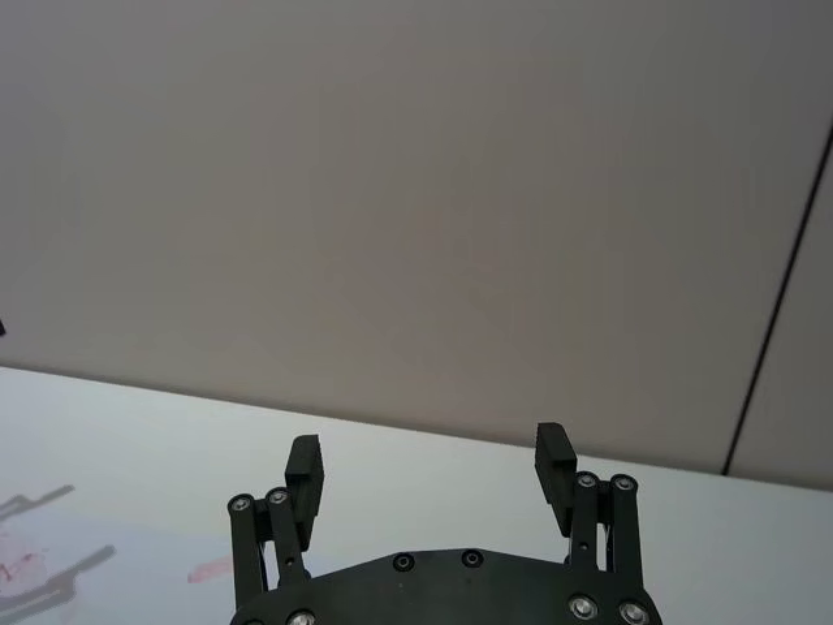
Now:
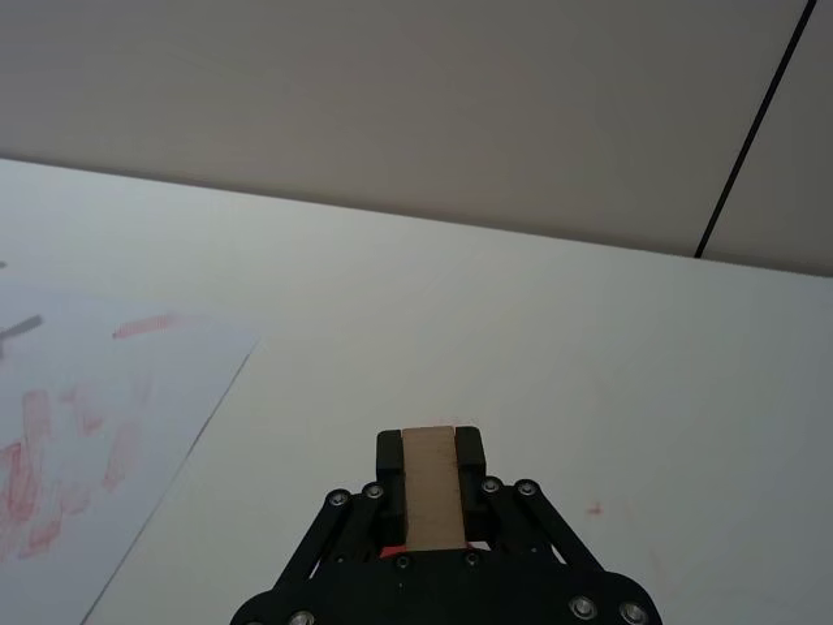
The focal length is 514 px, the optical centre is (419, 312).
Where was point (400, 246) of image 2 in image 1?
[455, 468]
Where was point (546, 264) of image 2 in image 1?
hidden
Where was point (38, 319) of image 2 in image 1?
[110, 549]
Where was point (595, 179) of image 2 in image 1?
[627, 406]
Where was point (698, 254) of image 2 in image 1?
[724, 472]
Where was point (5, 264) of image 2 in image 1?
[72, 488]
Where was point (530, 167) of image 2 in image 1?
[569, 395]
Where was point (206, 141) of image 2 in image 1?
[271, 365]
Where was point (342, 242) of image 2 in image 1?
[401, 464]
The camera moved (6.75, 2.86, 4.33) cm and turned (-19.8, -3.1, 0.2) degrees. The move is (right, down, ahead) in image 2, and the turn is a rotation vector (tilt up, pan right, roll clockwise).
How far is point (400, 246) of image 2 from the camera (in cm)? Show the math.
Match in image 1: (455, 468)
Lens distortion: small
With the camera's turn undone = (455, 468) rotated by (19.8, 3.1, -0.2) degrees = (481, 286)
Parallax in x = 481 − 400 = 81 px
Pixels from centre = 481 − 419 = 62 px
Depth = (focal length × move right − pixels from centre × move ahead) / parallax = (514 × 6.75 − 62 × 4.33) / 81 = (3469.5 − 268.46) / 81 = 3201.04 / 81 = 39.5 cm
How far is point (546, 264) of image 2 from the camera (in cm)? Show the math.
Match in image 1: hidden, so can't triangulate
Depth by eye ≈ 37.9 cm
